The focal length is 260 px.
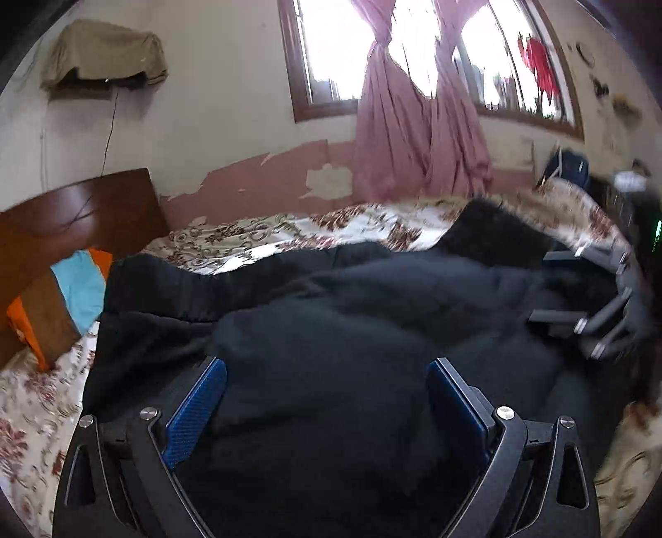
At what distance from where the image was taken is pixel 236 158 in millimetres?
1071

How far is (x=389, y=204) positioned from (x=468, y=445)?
107.1 centimetres

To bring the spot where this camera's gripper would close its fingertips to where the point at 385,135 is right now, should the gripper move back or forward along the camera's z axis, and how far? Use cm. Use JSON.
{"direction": "forward", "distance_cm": 80.0}

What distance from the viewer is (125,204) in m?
0.886

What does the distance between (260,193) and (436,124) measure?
883 millimetres

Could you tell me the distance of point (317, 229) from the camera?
2.684 feet

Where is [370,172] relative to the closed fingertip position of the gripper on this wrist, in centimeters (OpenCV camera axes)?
(19.1, -54.6, 90.2)

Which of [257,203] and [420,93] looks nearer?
[420,93]

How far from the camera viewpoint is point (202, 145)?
3.411 feet

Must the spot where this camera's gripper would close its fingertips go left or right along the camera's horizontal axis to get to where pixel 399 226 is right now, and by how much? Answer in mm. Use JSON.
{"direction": "right", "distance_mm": 208}

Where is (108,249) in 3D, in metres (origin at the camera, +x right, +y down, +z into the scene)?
(-0.926, -0.168, 0.780)

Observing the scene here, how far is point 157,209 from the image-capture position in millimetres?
1123

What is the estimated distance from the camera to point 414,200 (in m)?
1.023

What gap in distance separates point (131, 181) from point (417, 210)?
1327 mm

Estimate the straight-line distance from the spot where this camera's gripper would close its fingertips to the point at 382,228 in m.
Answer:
0.667

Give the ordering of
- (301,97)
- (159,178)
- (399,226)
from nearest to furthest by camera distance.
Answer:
(399,226), (301,97), (159,178)

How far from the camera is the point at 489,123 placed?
0.851 metres

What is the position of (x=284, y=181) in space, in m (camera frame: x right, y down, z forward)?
(-0.196, -0.505, 1.111)

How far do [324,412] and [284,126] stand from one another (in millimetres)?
1215

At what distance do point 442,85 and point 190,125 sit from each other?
1.254 m

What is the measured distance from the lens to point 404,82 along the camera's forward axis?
0.810m

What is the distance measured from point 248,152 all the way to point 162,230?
2.051 feet

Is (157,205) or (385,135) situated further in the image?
(157,205)

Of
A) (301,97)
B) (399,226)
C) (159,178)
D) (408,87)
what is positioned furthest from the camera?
(159,178)

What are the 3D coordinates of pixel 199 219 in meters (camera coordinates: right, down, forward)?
(-0.686, -0.371, 1.219)

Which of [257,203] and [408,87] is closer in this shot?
[408,87]

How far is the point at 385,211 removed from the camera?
2.623 feet
